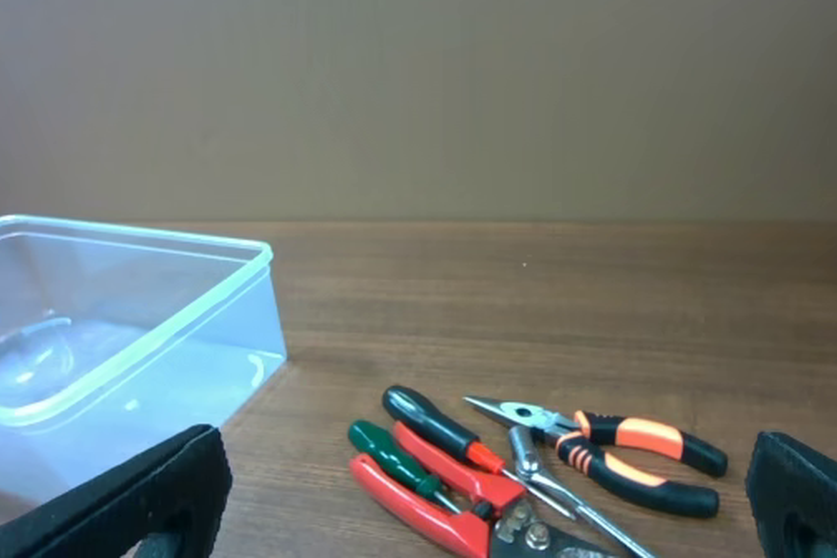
what's the side-to-side gap from the fingers to the red pliers @ <494, 532>
Use cm.
Answer: That's 0.3 centimeters right.
Quick check: fingertips to the red pliers @ <494, 532>, along the approach axis, how far? Use cm.
Answer: About 11.8 centimeters.
Looking at the wrist camera feed, what's the up/down separation between the red pliers @ <494, 532> and the gripper's pointing line? Use cm.
Answer: Should be 16.9 centimeters down.
